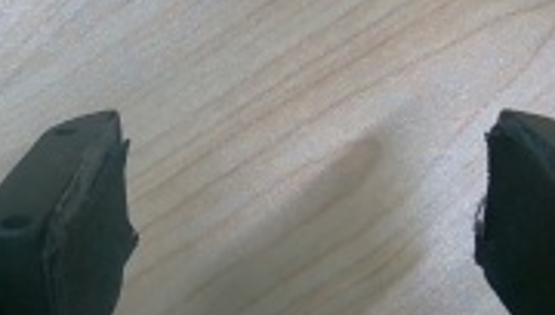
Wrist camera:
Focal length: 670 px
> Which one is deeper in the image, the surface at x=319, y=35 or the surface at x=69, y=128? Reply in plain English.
I think the surface at x=319, y=35.
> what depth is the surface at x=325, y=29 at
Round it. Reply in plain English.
Around 5in.
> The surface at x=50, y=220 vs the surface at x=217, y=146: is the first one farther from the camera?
nope
